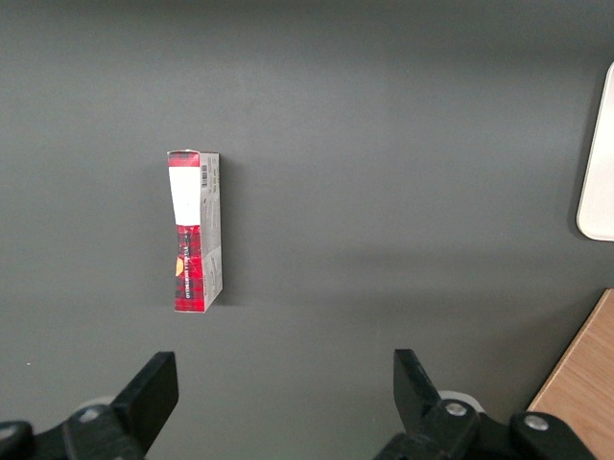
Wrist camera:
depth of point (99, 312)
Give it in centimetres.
57.7 centimetres
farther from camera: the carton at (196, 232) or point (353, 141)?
point (353, 141)
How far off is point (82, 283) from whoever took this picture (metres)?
0.566 metres
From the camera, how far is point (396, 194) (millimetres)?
537 millimetres
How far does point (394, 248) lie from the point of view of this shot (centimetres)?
55.5 centimetres
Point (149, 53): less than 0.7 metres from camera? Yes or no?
yes
